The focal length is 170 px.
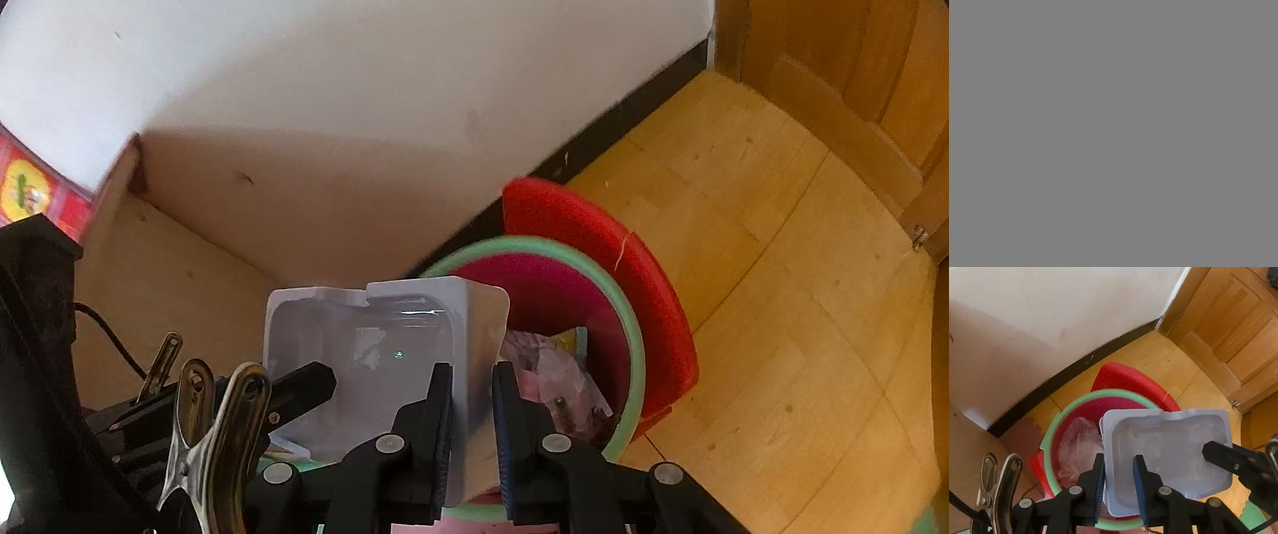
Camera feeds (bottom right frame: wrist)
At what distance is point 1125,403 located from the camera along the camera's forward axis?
0.327 metres

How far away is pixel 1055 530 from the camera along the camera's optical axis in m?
0.047

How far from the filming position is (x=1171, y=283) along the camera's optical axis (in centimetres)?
81.1

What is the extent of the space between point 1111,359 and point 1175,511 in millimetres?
940

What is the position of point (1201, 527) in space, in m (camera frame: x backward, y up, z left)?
(-0.055, -0.061, -0.043)

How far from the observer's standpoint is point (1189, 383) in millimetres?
1036

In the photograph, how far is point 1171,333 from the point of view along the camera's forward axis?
1205mm

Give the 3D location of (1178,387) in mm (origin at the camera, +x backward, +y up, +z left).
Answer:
(-993, 90, -410)

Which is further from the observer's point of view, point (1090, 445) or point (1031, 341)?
point (1031, 341)

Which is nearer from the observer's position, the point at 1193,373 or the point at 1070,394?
the point at 1070,394

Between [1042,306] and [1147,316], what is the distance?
29.21 inches

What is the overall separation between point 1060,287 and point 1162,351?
85.4cm

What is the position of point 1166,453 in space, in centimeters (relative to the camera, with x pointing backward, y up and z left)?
(-13.7, -4.6, -4.7)

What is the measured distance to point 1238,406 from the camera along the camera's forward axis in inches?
42.48

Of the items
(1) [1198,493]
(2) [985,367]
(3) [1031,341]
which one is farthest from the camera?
(3) [1031,341]

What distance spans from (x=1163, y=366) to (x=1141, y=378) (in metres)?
0.767

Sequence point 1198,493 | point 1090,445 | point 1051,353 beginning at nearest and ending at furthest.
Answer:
1. point 1198,493
2. point 1090,445
3. point 1051,353

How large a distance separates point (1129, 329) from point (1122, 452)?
3.063ft

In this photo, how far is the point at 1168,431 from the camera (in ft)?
0.470

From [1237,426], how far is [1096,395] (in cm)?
121.5

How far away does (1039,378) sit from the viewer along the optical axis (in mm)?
661

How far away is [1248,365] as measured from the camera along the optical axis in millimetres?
853

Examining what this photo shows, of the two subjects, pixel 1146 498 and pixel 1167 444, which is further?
pixel 1167 444
